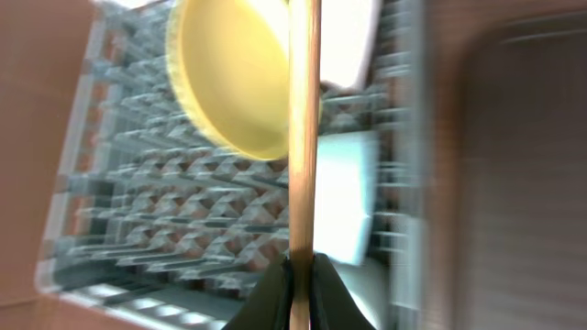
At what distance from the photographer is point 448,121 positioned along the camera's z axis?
0.314 m

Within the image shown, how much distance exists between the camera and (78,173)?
457 millimetres

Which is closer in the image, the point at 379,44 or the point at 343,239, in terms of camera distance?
the point at 343,239

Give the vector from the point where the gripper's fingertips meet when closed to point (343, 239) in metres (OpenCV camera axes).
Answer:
(0.036, 0.021, 0.125)

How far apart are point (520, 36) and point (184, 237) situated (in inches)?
18.31

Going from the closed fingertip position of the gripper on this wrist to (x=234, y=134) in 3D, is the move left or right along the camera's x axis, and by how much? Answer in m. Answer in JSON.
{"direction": "left", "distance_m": 0.057}

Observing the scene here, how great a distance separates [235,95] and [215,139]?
0.186 feet

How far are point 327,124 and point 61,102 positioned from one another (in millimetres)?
545

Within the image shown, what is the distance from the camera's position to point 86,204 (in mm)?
467

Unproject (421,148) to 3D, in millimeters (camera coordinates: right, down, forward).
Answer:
(135, -19, 319)

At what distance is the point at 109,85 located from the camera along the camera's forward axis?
496mm

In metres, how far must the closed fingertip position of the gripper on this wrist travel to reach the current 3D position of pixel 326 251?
0.144

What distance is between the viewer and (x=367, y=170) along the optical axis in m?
0.218

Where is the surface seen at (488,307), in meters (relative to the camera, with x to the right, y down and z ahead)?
(0.175, 0.129, 0.268)

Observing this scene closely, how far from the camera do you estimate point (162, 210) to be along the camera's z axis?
1.465 feet

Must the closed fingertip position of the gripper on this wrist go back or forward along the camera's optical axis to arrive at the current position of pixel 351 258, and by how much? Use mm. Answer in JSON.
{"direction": "forward", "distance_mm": 134}

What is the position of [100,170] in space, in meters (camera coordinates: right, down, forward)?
(-0.319, 0.009, 0.482)

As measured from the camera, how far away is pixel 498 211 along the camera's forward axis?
0.279 metres

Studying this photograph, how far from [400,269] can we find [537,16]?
0.294 metres

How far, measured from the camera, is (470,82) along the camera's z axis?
1.024 feet

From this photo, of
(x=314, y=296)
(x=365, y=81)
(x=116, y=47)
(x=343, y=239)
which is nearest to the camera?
(x=314, y=296)

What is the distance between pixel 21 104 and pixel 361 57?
600 mm

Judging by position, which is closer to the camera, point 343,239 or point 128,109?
point 343,239

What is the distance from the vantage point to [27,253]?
53.5 cm

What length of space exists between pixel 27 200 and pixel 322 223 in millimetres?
593

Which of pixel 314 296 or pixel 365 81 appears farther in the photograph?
pixel 365 81

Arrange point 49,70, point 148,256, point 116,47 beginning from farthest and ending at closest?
1. point 49,70
2. point 116,47
3. point 148,256
